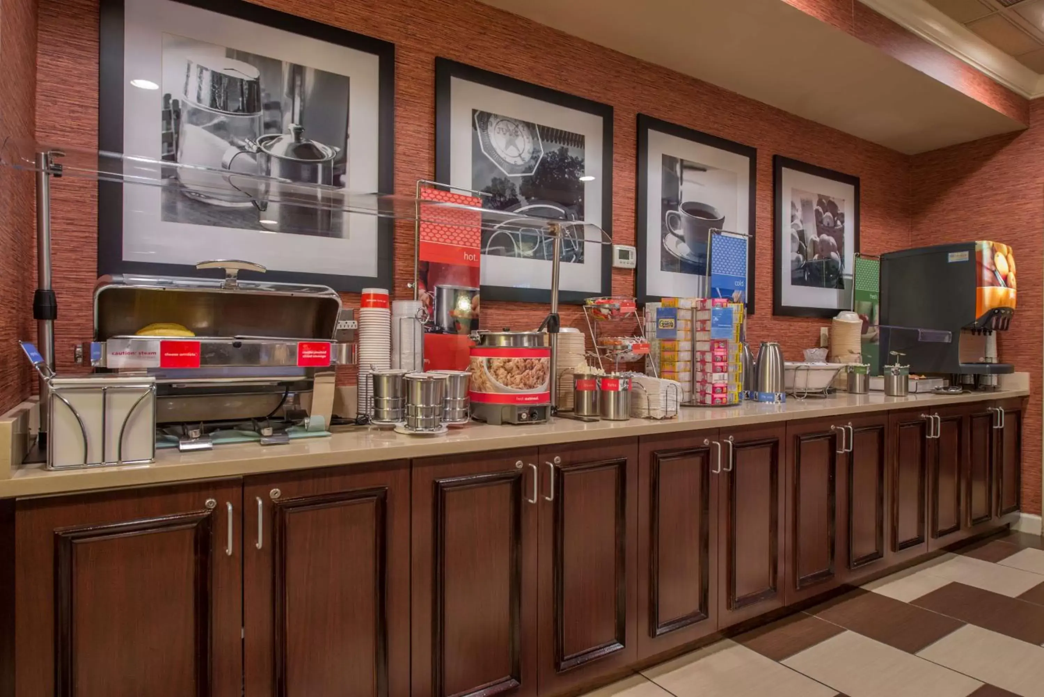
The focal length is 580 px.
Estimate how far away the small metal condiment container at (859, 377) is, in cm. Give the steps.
Endpoints: (858, 363), (858, 394)
Real size ≈ 17.3 cm
Apparent size = 394 - 363 = 31 px
Depth = focal length × real size / apparent size = 580 × 17.3 / 31 = 323.7 cm
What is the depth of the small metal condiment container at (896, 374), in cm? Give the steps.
Endpoints: (896, 351), (896, 396)
Real size ≈ 24.3 cm
Apparent size = 396 - 351 = 45 px
Depth = focal length × real size / apparent size = 580 × 24.3 / 45 = 313.2 cm
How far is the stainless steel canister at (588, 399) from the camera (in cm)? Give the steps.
Endpoints: (587, 373), (587, 419)
Real size ≈ 16.0 cm
Apparent size = 419 - 373 = 46 px
Depth = focal length × real size / apparent size = 580 × 16.0 / 46 = 201.7 cm
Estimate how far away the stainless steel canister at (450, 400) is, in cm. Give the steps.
Endpoints: (449, 370), (449, 423)
Real size ≈ 16.3 cm
Apparent size = 423 - 370 = 53 px
Depth = focal length × real size / apparent size = 580 × 16.3 / 53 = 178.4 cm
